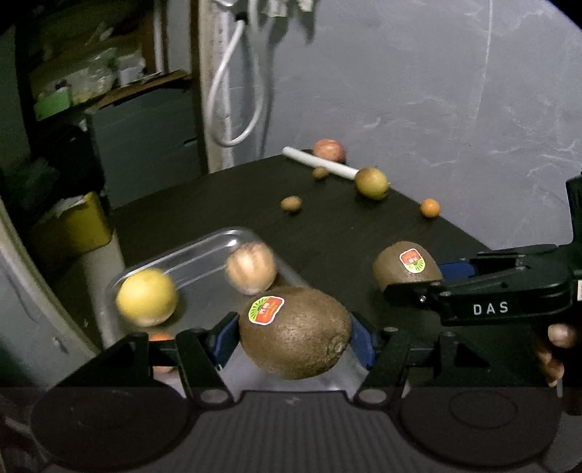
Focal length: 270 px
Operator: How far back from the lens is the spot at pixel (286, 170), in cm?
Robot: The camera is 52 cm from the spot at pixel (286, 170).
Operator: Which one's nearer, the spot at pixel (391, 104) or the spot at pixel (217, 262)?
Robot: The spot at pixel (217, 262), it seems.
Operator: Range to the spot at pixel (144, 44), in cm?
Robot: It's 114 cm away.
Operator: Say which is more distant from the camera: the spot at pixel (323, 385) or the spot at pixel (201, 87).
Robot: The spot at pixel (201, 87), by depth.
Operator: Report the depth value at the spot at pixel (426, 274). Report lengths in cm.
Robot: 19 cm from the camera.
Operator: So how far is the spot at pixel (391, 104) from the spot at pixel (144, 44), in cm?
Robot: Somewhere around 170 cm.
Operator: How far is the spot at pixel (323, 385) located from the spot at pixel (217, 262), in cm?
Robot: ~19 cm
